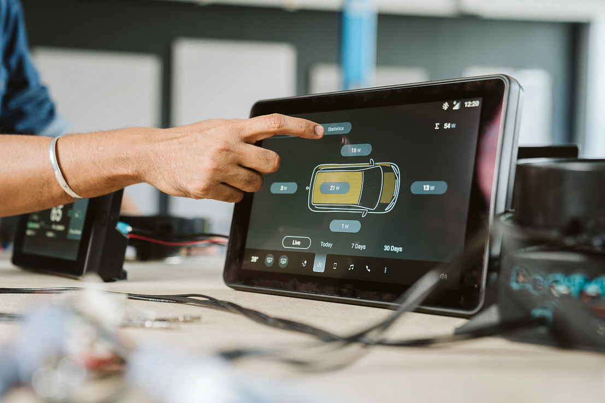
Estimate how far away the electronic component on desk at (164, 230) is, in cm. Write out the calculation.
Edge pixels: (119, 220), (208, 220)
Real size ≈ 19.3 cm
Apparent size = 208 - 119 = 89 px
Focal length ≈ 440 px
Depth = focal length * real size / apparent size = 440 * 19.3 / 89 = 95.4 cm
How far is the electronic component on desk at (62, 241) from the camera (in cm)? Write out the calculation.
Edge pixels: (13, 241), (128, 241)
Real size ≈ 17.9 cm
Apparent size = 128 - 13 = 115 px
Depth = focal length * real size / apparent size = 440 * 17.9 / 115 = 68.5 cm
